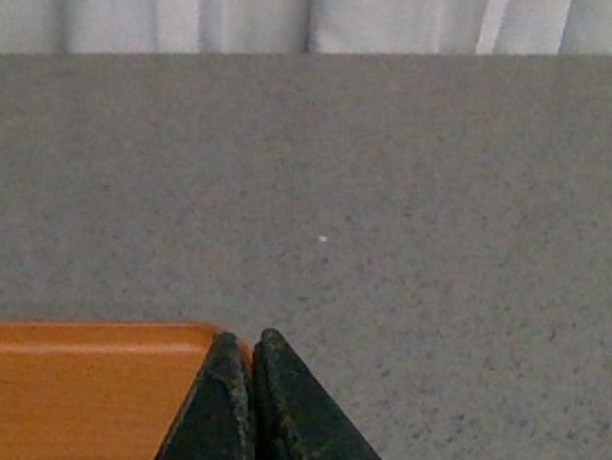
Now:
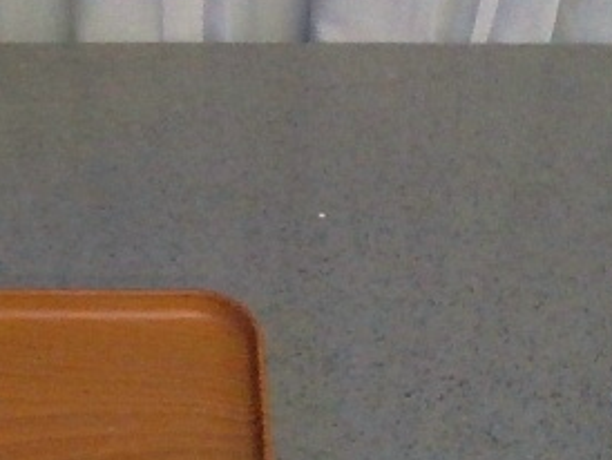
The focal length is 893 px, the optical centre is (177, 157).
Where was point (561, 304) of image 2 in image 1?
[576, 335]
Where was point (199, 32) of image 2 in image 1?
[195, 42]
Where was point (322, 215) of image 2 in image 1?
[323, 238]
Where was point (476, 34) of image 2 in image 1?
[482, 45]
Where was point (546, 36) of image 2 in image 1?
[554, 47]
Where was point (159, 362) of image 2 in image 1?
[152, 400]
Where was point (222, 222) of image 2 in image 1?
[218, 245]
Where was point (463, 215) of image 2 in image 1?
[471, 238]
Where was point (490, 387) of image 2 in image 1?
[502, 427]
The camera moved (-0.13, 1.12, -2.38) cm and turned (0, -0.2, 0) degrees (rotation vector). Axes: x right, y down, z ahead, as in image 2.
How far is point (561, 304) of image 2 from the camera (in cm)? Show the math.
In image 1: (576, 335)
Lens distortion: small
Corrected for the turn = (576, 335) rotated by (0, 0.2, 0) degrees = (580, 335)
Shift in y = 335 - 304 = 31 px
Pixels from centre = 335 - 157 = 178 px
Depth = (focal length * move down - pixels from centre * move ahead) / shift = (893 * 1.12 - 178 * (-2.38)) / 31 = (1000.16 - (-423.64)) / 31 = 1423.8 / 31 = 45.9 cm
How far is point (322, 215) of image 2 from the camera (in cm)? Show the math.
In image 1: (323, 238)
Lens distortion: small
Corrected for the turn = (323, 238) rotated by (0, 0.2, 0) degrees = (326, 238)
Shift in y = 238 - 215 = 23 px
Pixels from centre = 238 - 157 = 81 px
Depth = (focal length * move down - pixels from centre * move ahead) / shift = (893 * 1.12 - 81 * (-2.38)) / 23 = (1000.16 - (-192.78)) / 23 = 1192.94 / 23 = 51.9 cm
